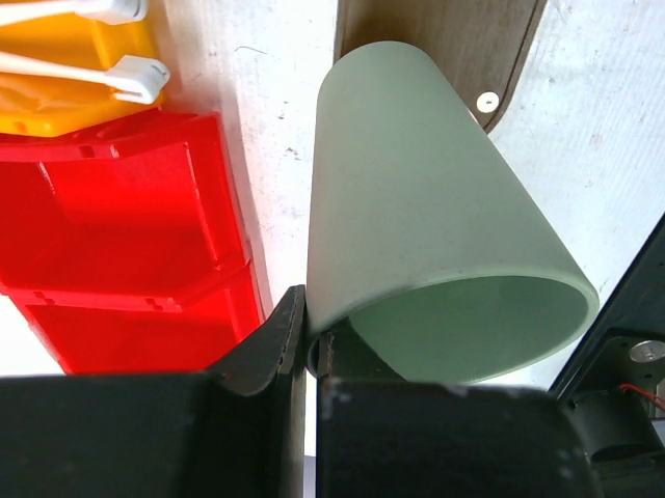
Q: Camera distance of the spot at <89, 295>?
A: 11.5 in
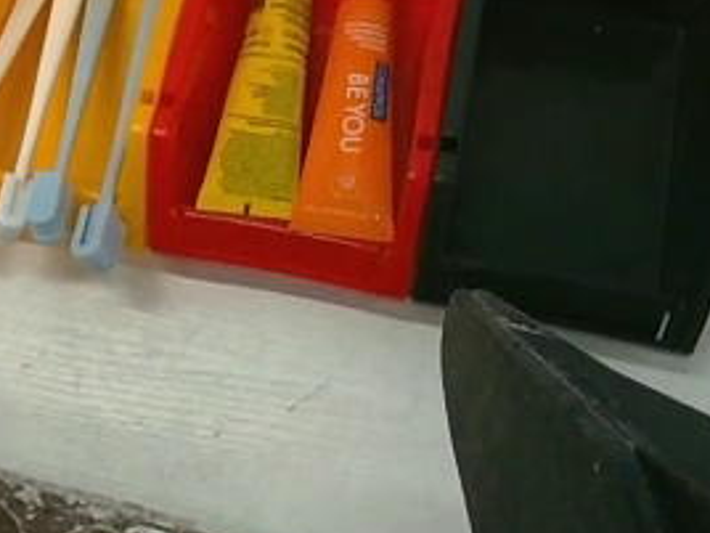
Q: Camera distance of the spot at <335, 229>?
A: 18.2 in
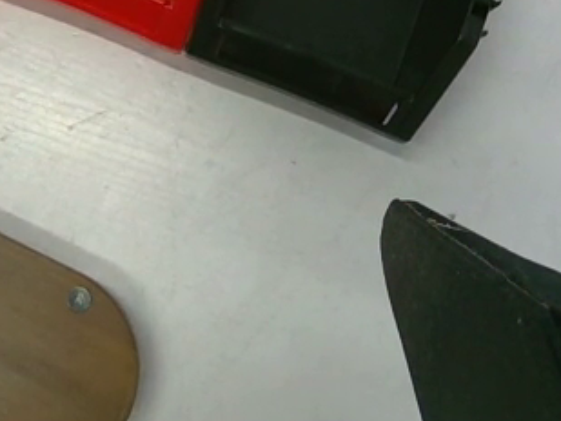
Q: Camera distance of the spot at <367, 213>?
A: 15.3 in
